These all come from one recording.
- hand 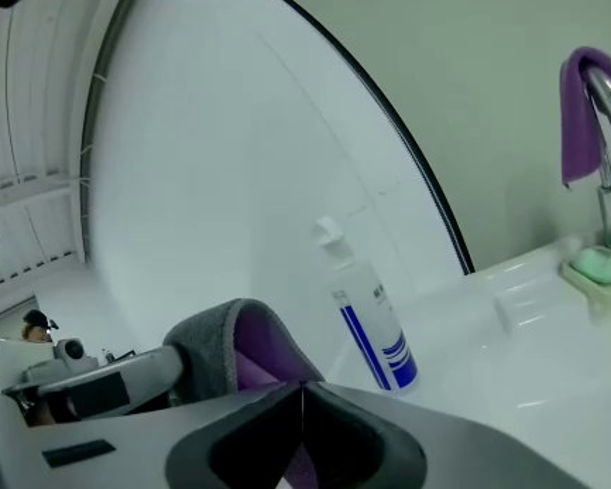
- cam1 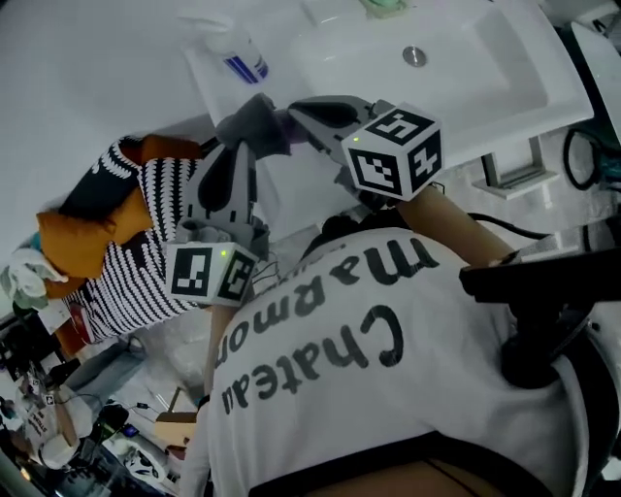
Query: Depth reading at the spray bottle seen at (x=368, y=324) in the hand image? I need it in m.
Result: About 0.218 meters.
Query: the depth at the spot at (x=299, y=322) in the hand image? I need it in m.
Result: The depth is 0.541 meters.
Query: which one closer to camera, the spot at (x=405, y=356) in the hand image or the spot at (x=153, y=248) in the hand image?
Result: The spot at (x=405, y=356) in the hand image, by the look of it.
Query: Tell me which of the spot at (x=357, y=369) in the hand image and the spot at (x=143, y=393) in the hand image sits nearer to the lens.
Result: It looks like the spot at (x=143, y=393) in the hand image is nearer.
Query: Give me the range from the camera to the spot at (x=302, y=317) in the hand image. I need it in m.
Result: Depth: 0.532 meters.
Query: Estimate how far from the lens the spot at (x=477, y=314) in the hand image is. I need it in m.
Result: Roughly 0.267 meters.
